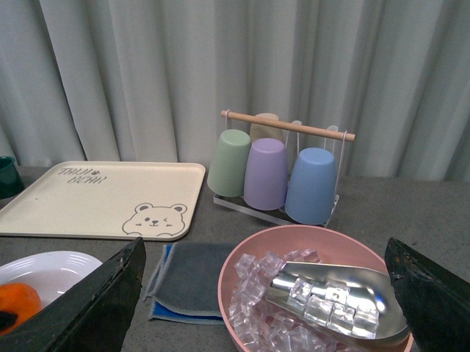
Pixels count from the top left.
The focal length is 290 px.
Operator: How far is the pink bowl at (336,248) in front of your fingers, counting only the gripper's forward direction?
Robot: 21 cm.
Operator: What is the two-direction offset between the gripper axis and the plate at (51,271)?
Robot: 28 cm left / 26 cm down.
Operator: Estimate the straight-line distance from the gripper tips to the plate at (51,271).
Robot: 44 cm.
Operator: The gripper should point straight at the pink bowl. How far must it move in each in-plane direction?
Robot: 13 cm right / 20 cm down.
